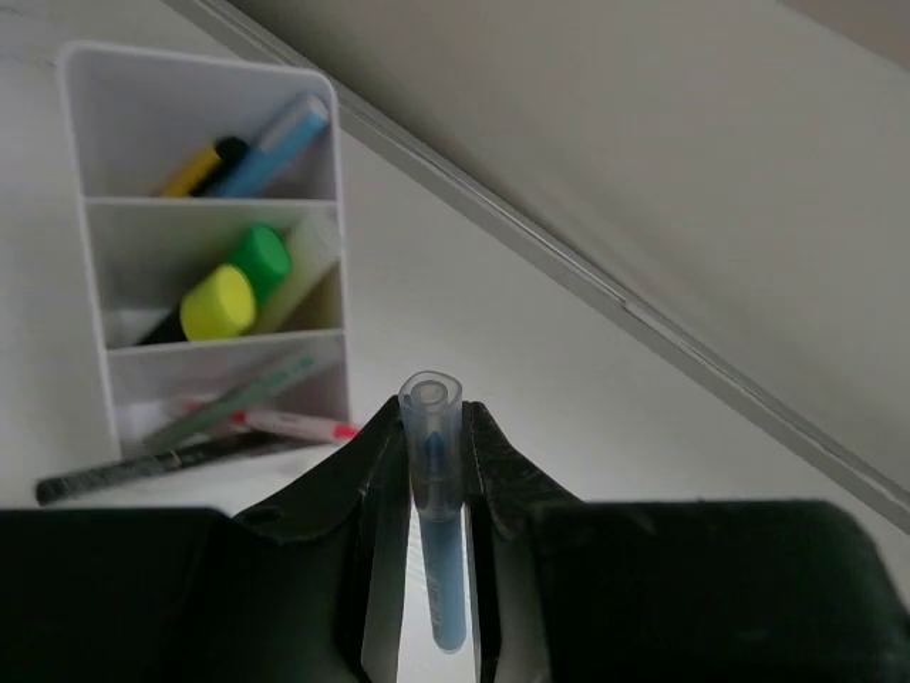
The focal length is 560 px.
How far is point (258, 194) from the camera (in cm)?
25.8
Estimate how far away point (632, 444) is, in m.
0.412
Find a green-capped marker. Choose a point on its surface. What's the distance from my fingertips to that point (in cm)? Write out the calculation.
Where the fingertips would meet: pixel (437, 410), depth ≈ 14.9 cm
Green-capped marker: pixel (263, 259), depth ≈ 22.9 cm
Ahead = object depth - fingertip depth = 22.9 - 14.9 = 8.0 cm
Right of the fingertips ≈ -7.5 cm
Down from the fingertips ≈ -5.3 cm
Distance = sqrt(ahead^2 + right^2 + down^2) = sqrt(8.0^2 + (-7.5)^2 + (-5.3)^2) = 12.2 cm
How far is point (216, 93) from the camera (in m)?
0.222
